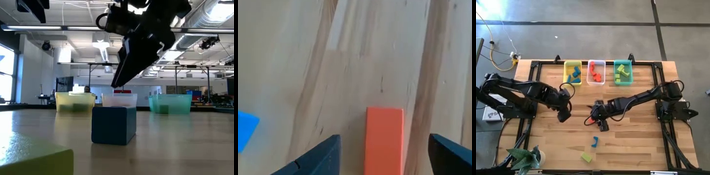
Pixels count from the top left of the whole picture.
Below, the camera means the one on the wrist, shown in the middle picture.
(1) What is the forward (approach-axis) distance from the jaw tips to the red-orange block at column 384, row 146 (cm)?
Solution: about 4.2 cm
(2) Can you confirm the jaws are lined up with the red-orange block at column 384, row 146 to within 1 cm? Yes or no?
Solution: no
